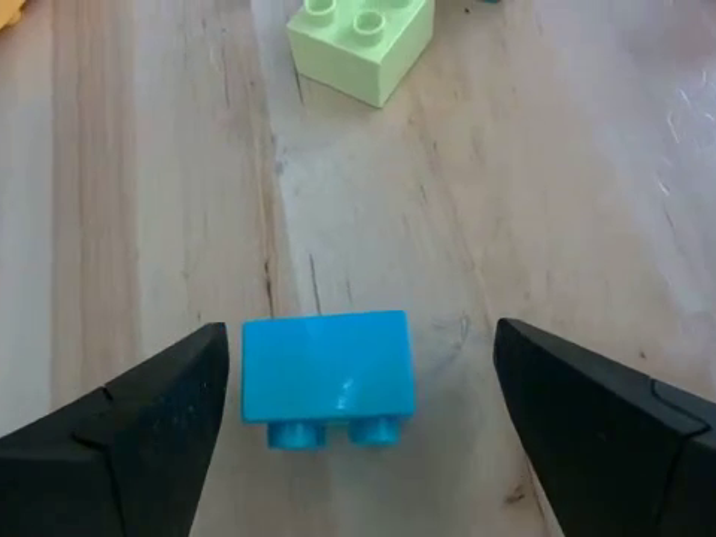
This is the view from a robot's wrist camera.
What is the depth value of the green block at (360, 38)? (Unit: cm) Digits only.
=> 13.1
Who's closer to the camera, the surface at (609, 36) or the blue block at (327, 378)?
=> blue block at (327, 378)
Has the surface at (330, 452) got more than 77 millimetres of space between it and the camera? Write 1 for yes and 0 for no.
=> 1
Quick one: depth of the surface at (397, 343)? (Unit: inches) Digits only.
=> 3.5
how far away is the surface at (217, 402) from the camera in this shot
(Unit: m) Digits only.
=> 0.094
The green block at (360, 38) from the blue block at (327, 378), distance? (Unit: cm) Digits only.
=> 9.3
